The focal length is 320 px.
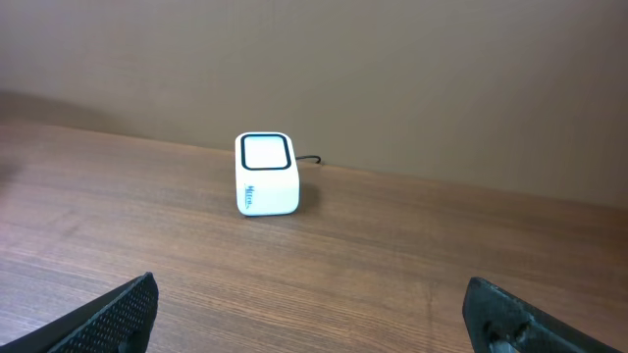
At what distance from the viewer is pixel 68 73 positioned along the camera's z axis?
0.695 m

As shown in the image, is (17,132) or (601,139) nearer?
(601,139)

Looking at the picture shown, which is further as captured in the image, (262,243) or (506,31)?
(506,31)

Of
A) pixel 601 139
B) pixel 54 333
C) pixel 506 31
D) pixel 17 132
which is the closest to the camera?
pixel 54 333

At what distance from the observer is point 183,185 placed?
52.7cm

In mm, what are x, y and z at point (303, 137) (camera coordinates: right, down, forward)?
(-15, -75, 636)

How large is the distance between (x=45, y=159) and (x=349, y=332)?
24.80 inches

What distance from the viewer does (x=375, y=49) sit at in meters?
0.538

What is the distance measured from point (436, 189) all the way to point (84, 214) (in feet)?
1.828

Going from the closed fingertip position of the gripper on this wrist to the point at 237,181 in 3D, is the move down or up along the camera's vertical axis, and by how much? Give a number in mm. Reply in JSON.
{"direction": "up", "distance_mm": 26}

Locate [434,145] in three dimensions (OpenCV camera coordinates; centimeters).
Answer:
(22.7, -5.5, 58.6)

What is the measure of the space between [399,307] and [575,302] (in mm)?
202

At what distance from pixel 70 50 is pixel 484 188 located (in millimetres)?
888

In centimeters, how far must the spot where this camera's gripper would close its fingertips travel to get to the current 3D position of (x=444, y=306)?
29.3

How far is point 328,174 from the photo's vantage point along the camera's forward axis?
607 millimetres

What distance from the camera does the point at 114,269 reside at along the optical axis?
348mm

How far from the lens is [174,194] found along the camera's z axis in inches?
19.77

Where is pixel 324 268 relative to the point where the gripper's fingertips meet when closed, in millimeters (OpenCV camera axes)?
(16, 73, 277)

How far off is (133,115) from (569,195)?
88.7 cm

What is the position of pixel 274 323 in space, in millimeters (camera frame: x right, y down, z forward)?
(-35, 139, 299)

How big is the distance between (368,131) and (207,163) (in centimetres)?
31.4

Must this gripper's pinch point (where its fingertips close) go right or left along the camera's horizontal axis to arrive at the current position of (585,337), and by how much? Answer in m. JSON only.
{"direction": "right", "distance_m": 0.053}

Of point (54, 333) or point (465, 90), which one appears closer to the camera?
point (54, 333)

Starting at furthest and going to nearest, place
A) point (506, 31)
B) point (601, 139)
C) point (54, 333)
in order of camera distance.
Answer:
point (601, 139) > point (506, 31) > point (54, 333)

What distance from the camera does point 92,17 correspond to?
0.627 m

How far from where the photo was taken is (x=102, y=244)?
0.383 meters

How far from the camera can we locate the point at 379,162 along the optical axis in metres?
0.624
